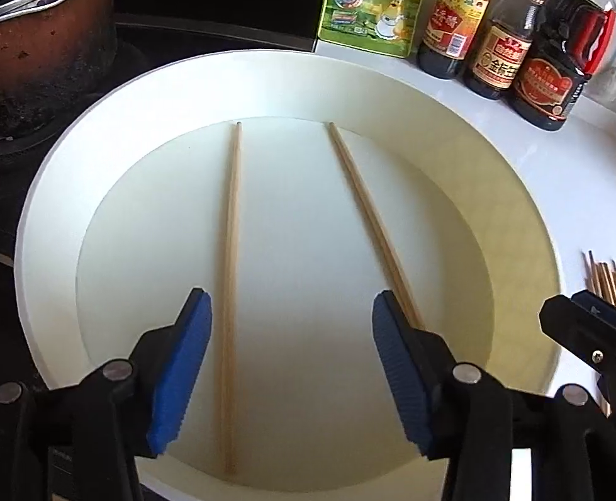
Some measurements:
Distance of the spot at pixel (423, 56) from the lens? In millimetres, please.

436

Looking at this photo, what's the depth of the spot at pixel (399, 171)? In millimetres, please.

286

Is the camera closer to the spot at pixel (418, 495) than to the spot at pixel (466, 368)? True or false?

False.

